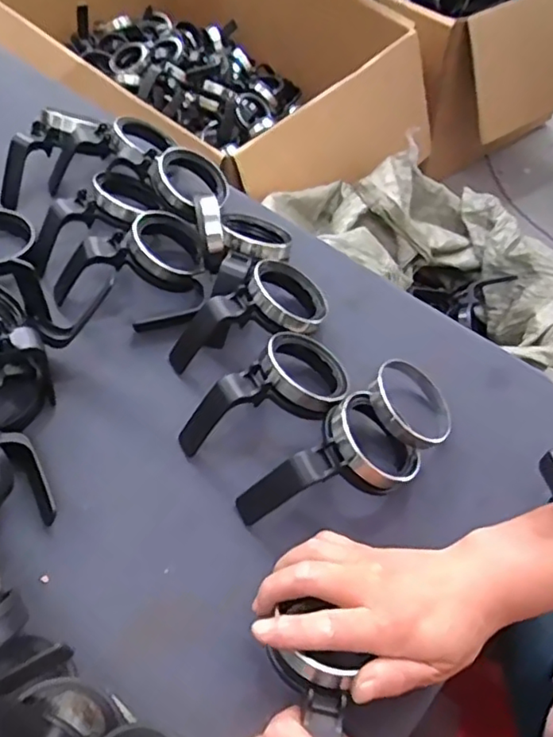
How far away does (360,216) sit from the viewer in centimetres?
88.1

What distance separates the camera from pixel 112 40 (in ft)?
3.55

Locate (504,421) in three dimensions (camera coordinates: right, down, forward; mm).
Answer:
(180, 42, 465)

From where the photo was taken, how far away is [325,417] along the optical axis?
1.442ft

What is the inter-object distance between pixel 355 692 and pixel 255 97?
98.6cm

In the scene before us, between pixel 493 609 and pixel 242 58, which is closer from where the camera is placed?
pixel 493 609

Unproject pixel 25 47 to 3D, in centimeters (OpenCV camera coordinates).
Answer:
(-39.8, -50.8, 93.1)

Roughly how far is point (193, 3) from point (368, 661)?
1.32 metres

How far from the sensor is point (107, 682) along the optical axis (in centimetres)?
35.9

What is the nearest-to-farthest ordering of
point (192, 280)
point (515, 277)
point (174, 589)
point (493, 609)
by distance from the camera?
point (493, 609) → point (174, 589) → point (192, 280) → point (515, 277)

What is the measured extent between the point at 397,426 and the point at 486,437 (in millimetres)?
88

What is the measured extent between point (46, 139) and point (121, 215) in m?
0.13

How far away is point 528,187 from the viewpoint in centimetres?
120.5

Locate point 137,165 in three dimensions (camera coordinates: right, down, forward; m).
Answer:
(-0.130, -0.190, 0.551)

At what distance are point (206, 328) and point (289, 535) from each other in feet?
0.62

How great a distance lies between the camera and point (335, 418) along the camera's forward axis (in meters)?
0.42

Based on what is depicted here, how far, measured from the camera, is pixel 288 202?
33.23 inches

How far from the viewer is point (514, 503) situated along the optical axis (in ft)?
1.45

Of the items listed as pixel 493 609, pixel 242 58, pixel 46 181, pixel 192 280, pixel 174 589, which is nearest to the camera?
pixel 493 609

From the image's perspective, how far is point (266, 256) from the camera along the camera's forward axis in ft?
1.68

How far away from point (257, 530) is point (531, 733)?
0.27 m

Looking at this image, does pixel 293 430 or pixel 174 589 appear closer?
pixel 174 589

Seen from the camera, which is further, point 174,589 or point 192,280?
point 192,280
